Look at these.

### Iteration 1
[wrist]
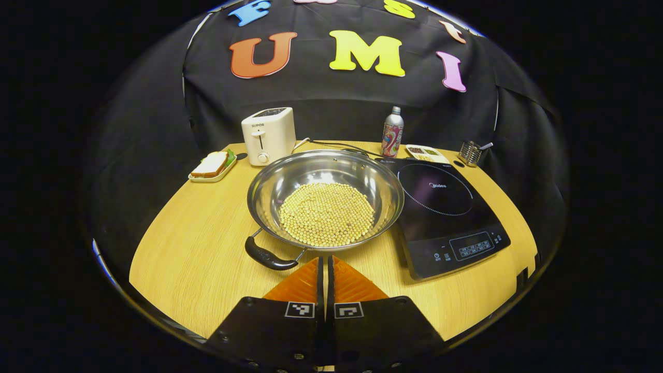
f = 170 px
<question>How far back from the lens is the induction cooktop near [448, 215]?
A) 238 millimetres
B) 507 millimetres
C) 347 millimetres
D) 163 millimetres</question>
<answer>A)</answer>
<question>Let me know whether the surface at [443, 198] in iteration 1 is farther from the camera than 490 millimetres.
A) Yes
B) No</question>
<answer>B)</answer>

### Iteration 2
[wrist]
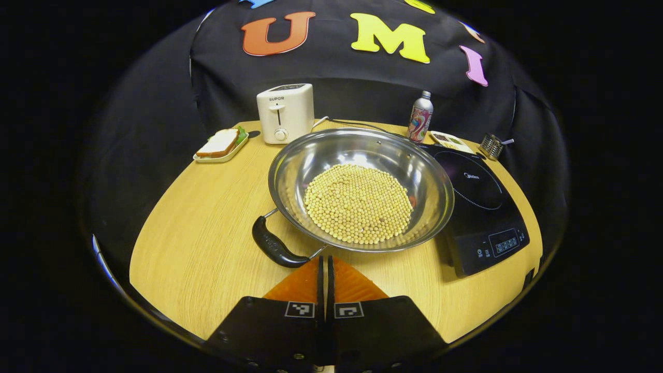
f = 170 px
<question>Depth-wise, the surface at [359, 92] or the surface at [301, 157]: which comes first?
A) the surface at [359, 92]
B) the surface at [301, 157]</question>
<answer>B)</answer>
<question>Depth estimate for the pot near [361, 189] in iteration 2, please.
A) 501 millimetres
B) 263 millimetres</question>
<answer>B)</answer>
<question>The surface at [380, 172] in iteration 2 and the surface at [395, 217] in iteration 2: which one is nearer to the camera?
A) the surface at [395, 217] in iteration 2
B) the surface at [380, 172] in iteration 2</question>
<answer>A)</answer>

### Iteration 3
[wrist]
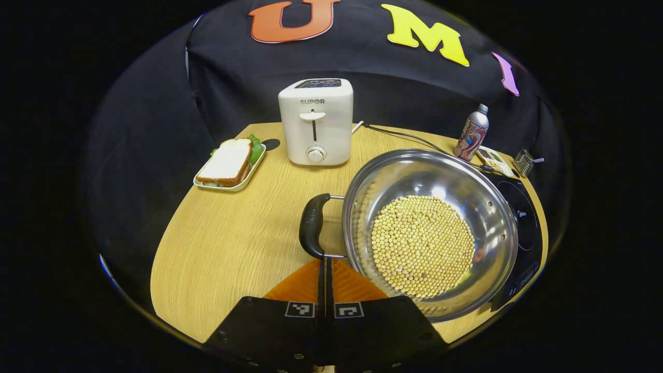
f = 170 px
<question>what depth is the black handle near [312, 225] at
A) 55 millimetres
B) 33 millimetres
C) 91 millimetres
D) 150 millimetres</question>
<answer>D)</answer>
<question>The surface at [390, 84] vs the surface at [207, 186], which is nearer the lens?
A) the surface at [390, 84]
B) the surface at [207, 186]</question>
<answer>B)</answer>
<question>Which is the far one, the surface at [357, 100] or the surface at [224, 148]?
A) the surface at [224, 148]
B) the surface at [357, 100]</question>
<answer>B)</answer>
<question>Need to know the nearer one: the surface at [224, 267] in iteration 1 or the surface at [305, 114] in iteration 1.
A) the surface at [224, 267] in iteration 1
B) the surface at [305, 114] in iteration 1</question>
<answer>A)</answer>
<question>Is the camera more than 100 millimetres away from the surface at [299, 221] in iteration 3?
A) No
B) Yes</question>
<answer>B)</answer>
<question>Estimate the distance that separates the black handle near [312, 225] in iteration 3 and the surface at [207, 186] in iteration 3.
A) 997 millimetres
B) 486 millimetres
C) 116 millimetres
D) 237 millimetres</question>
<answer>D)</answer>
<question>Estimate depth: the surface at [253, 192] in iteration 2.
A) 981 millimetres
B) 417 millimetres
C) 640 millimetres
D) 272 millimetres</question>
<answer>D)</answer>
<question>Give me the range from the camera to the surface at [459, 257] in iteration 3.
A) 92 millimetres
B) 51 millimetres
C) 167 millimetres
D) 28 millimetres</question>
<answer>C)</answer>
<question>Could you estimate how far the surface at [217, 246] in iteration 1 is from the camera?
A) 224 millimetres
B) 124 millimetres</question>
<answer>A)</answer>
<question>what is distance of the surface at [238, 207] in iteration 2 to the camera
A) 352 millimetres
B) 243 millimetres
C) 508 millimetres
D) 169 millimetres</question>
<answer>B)</answer>
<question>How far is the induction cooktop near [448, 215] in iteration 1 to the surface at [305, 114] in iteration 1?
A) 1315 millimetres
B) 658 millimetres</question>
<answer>B)</answer>
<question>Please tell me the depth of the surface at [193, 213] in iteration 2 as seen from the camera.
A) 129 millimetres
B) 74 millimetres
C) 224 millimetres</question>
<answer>C)</answer>
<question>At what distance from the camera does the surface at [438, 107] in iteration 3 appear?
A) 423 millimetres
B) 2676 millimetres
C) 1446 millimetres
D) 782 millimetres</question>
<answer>A)</answer>
